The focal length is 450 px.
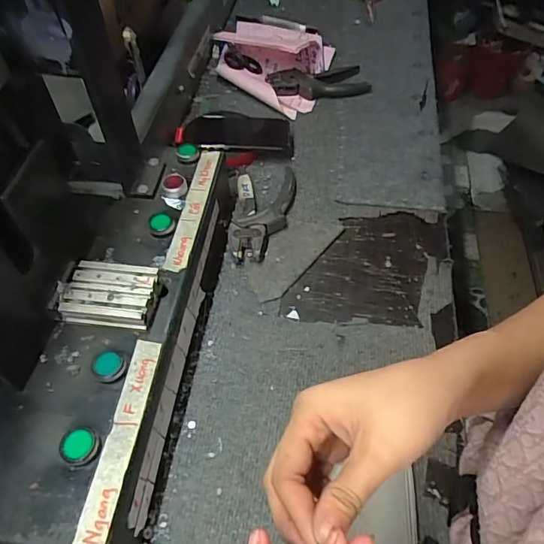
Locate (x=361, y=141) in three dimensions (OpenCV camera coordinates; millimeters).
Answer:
(140, -205, 711)

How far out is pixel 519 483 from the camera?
271 mm

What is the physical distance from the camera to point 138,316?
1.336 feet

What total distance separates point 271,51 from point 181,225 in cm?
38.3

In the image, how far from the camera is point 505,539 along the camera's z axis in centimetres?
29.0

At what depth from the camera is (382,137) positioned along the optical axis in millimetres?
718

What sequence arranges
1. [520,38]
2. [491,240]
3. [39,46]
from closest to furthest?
[39,46] → [491,240] → [520,38]

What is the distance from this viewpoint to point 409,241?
594 millimetres

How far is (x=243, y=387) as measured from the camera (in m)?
0.48

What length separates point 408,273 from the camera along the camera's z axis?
0.56 metres

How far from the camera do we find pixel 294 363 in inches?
19.43

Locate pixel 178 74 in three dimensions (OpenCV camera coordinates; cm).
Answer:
(-14.1, -29.9, 68.3)

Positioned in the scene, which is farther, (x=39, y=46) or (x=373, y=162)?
(x=373, y=162)

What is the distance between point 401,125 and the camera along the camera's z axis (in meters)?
0.74

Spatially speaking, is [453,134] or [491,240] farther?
[453,134]

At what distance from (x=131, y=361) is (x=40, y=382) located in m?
0.08

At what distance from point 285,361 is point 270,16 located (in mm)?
676

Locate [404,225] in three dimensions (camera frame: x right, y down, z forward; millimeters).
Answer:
(179, -62, 610)

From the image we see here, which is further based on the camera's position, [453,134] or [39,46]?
[453,134]

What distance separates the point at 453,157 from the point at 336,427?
6.863ft

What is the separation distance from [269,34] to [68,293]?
1.778 ft

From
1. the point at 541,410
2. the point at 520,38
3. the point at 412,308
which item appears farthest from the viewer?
the point at 520,38

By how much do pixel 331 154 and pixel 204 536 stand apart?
20.79 inches
